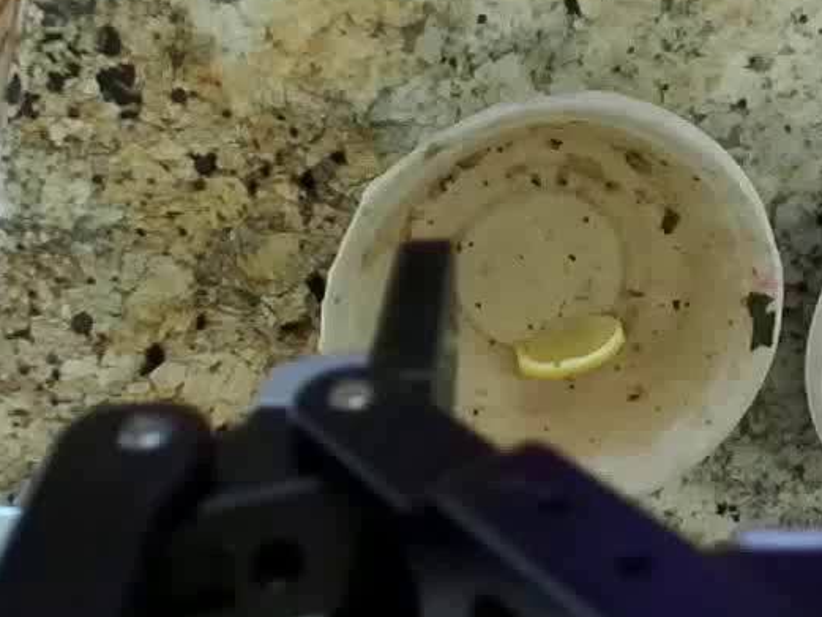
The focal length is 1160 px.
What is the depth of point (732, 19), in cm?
54.4
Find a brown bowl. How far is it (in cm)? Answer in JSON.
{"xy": [543, 253], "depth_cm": 56.2}
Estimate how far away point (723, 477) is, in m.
0.624
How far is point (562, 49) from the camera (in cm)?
53.5
